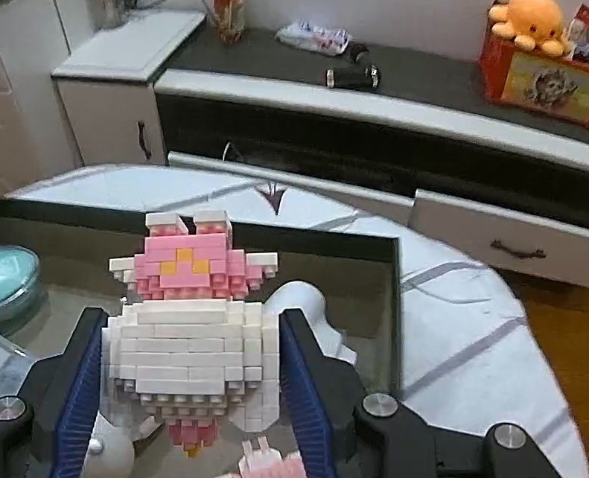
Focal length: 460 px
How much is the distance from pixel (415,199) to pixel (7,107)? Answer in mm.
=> About 1017 mm apart.
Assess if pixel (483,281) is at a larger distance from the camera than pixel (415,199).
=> No
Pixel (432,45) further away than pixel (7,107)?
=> Yes
